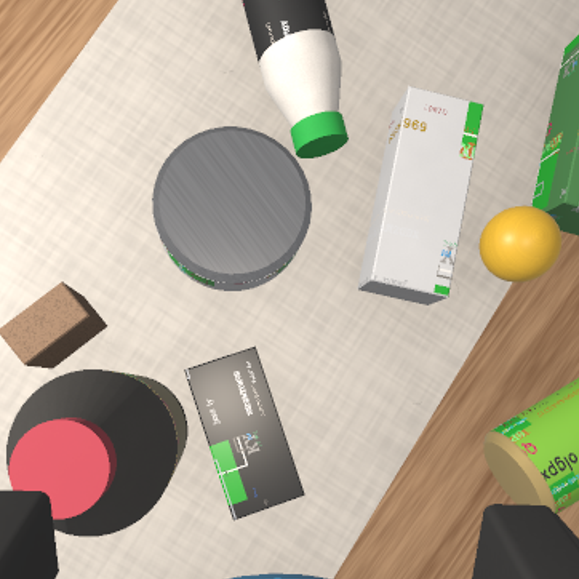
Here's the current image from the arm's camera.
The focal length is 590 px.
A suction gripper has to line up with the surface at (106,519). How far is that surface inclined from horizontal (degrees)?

58 degrees

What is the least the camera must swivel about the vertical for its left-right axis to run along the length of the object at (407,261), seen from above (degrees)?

79 degrees

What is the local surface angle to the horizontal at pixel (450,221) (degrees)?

0 degrees

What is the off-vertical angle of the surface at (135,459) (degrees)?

32 degrees

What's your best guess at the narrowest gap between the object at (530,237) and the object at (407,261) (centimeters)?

1.7 centimeters

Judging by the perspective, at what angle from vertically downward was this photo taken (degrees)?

12 degrees

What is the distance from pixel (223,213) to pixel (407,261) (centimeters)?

10.2 centimeters

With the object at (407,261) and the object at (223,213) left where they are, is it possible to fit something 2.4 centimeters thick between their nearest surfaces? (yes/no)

Yes

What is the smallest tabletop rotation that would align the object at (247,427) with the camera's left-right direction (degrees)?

71 degrees

